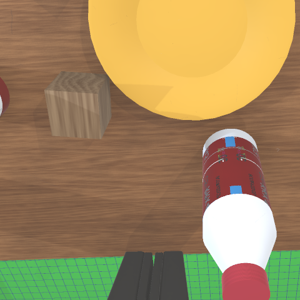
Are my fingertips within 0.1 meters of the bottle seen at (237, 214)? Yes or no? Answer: no
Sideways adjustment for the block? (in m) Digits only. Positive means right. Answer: -0.085
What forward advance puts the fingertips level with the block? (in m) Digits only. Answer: 0.217
